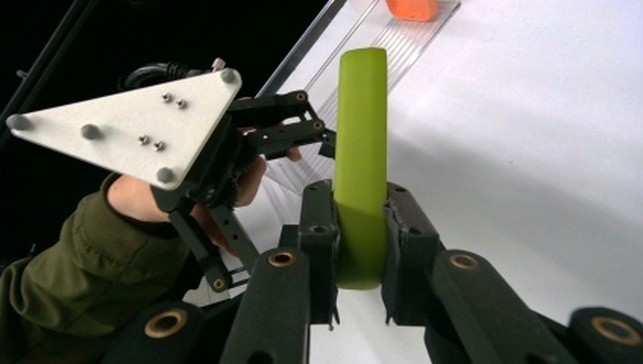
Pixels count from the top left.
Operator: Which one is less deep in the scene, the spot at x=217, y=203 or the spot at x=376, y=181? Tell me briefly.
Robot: Should be the spot at x=376, y=181.
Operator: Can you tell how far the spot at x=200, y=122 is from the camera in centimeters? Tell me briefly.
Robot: Approximately 14.6 centimeters.
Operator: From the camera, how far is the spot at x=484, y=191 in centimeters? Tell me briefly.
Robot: 21.3 centimeters from the camera.
